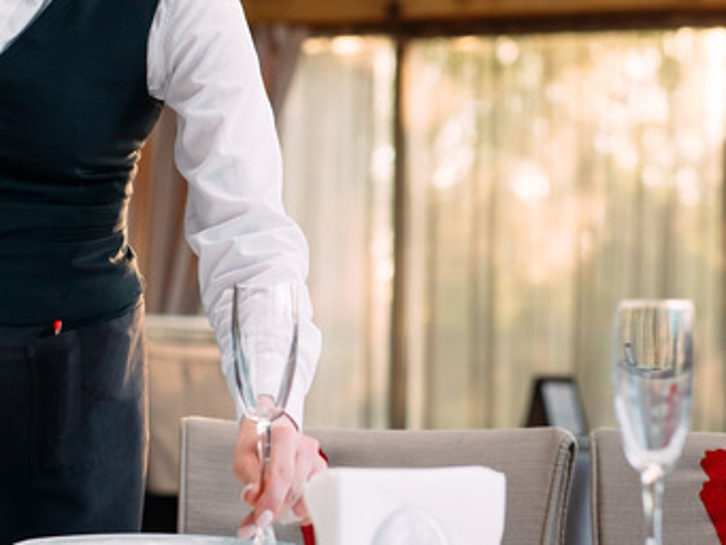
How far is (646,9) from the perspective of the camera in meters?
6.90

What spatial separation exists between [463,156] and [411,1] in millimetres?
679

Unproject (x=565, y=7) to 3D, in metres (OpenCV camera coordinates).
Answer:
(0.79, -1.04, 6.92)

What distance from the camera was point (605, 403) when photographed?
22.8 ft

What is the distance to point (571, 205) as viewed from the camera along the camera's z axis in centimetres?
716

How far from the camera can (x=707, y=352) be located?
22.9ft

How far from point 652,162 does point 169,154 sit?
6.76ft

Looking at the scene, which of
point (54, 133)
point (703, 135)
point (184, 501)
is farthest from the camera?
point (703, 135)

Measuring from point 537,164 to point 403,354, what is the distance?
3.16 ft

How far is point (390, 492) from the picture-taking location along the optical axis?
1.23 meters

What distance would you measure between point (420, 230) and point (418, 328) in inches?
16.1

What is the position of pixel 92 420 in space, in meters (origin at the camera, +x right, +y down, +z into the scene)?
(-0.27, 0.15, 1.74)

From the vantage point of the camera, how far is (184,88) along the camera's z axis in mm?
1842

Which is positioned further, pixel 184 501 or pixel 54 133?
pixel 184 501

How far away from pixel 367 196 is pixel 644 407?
6365 millimetres

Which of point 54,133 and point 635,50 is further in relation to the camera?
point 635,50

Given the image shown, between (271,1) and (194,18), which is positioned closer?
(194,18)

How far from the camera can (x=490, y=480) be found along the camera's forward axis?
129 centimetres

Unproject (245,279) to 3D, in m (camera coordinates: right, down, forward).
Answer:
(-0.12, 0.01, 1.75)

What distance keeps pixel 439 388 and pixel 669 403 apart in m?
6.26

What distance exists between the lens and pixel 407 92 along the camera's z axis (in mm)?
7362

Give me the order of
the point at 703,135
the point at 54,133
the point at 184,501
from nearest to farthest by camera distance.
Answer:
the point at 54,133, the point at 184,501, the point at 703,135

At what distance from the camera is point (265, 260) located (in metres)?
1.75
